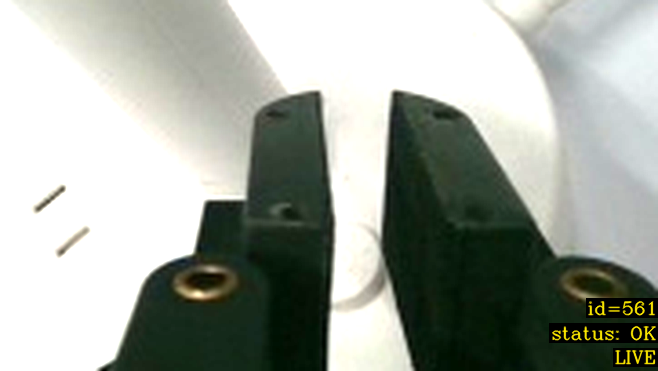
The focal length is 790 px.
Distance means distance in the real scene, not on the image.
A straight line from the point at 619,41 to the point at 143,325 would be 13.6 centimetres long.
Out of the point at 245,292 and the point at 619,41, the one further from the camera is the point at 619,41.
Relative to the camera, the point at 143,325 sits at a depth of 6.3 centimetres.
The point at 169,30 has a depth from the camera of 9.8 centimetres.
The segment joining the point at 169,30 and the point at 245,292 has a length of 4.3 centimetres.
